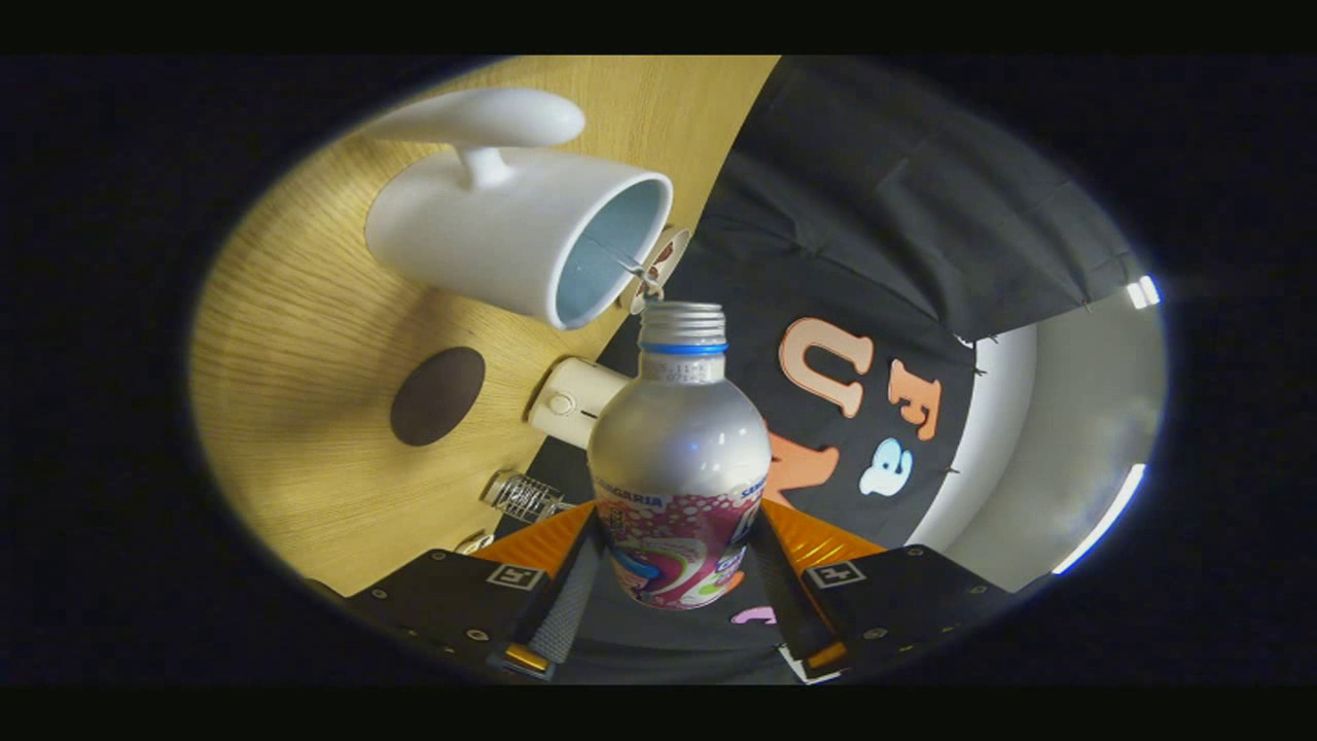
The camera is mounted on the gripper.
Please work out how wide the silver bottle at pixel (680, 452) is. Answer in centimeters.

My estimate is 6.1 centimeters.

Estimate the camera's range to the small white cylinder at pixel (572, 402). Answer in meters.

I'd estimate 0.392 meters.

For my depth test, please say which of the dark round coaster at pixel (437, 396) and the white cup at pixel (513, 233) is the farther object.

The dark round coaster, by depth.

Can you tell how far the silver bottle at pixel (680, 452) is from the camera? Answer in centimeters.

It's roughly 9.6 centimeters from the lens.

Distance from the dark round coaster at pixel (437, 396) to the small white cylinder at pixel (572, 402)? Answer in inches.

7.7 inches

